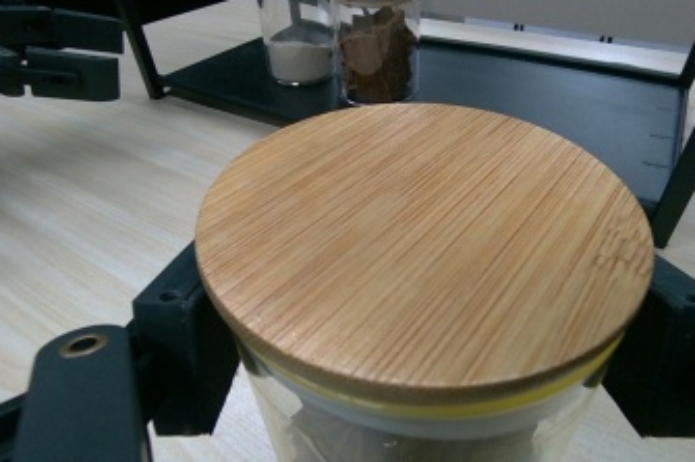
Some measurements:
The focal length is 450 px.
Could you tell me whether the round bamboo lid seen at 426,245 would fit into a gap 8 centimeters wide?
A. No
B. Yes
B

camera to the round bamboo lid seen at 426,245 distance pls
A. 18.2 centimeters
B. 10.1 centimeters
C. 5.6 centimeters
C

